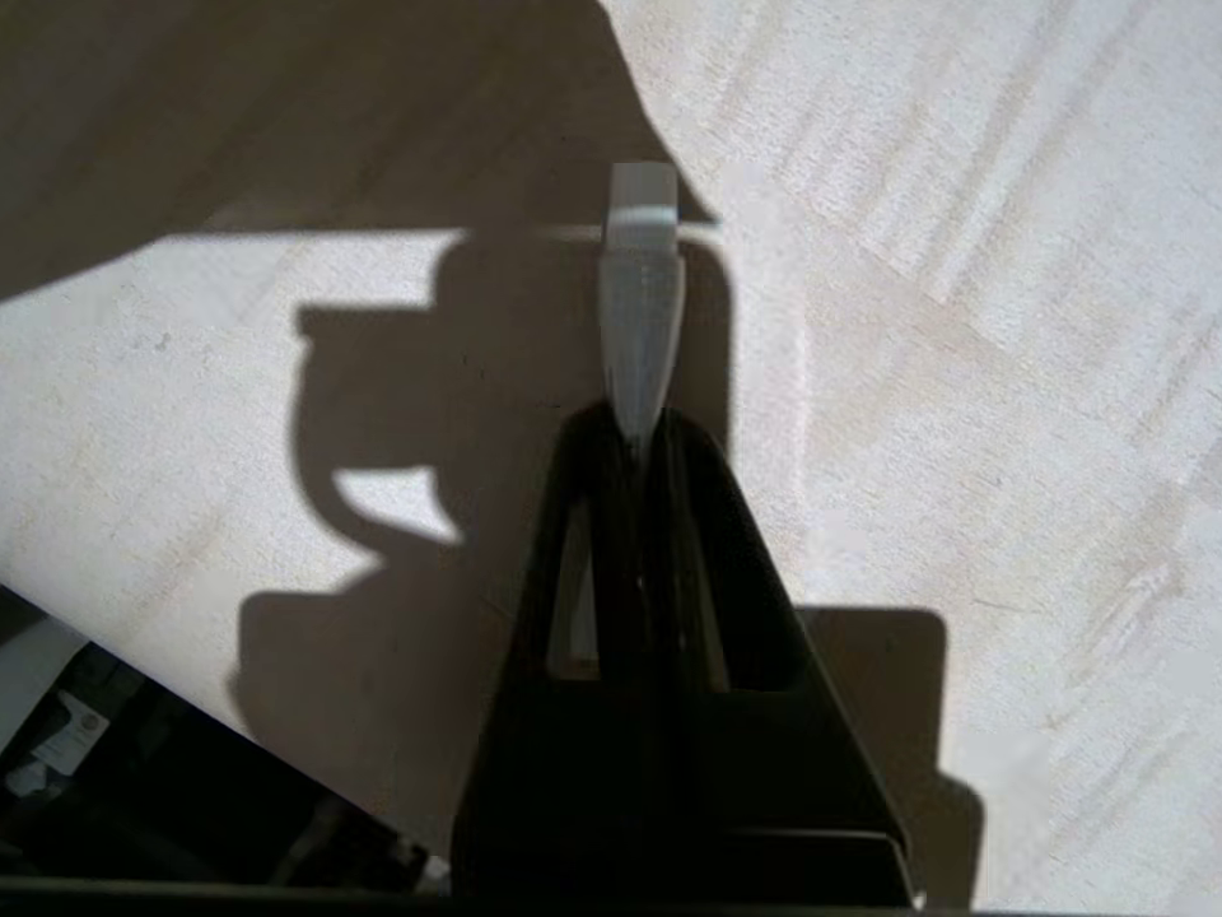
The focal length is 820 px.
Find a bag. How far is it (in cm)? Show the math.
Position in the image: (639, 294)
Endpoints: (641, 162), (641, 462)
Size in the image = 462 − 162 = 300 px
Actual size ≈ 4.3 cm
Distance = focal length × actual size / size in the image = 820 × 4.3 / 300 = 11.8 cm
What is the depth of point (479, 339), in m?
0.12
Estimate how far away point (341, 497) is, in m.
0.13
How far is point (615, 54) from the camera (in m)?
0.12
